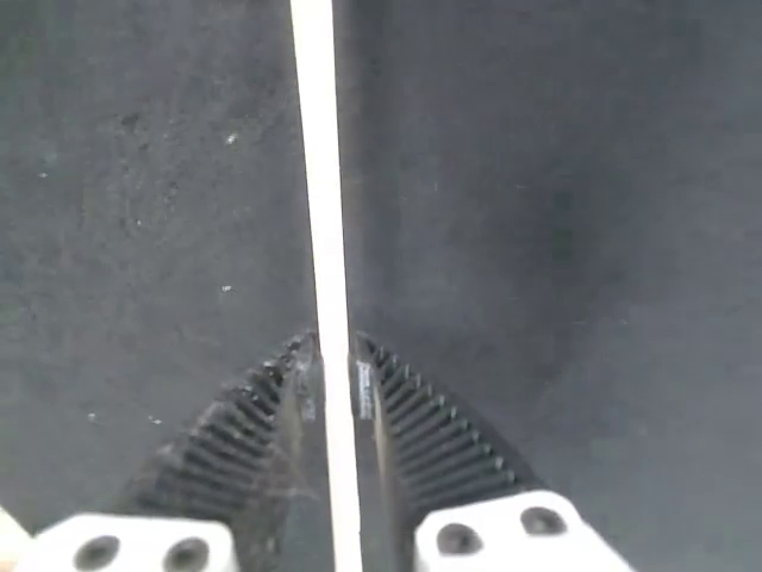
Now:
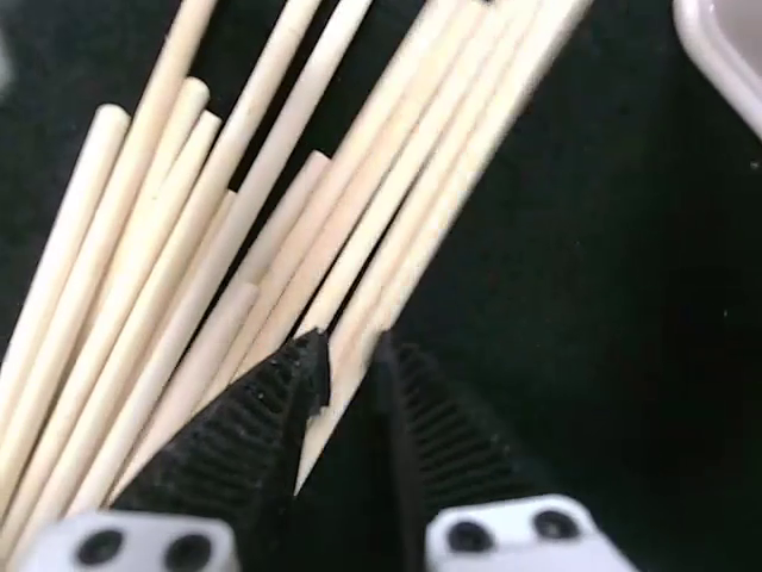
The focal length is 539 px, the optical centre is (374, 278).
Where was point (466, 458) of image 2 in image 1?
on the gripper
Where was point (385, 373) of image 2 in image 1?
on the gripper
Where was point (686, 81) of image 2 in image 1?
out of view
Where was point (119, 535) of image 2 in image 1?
on the gripper
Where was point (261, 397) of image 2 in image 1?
on the gripper
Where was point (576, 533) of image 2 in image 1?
on the gripper
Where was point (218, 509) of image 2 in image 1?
on the gripper
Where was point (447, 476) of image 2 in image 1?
on the gripper
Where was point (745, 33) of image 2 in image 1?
out of view
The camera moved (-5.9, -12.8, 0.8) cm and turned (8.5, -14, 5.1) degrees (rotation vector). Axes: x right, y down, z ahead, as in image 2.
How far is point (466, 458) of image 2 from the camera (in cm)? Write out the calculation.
In image 1: it moves with the camera, so can't triangulate
Estimated depth ≈ 9.1 cm
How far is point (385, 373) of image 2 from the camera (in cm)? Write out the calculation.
In image 1: it moves with the camera, so can't triangulate
Estimated depth ≈ 11.5 cm
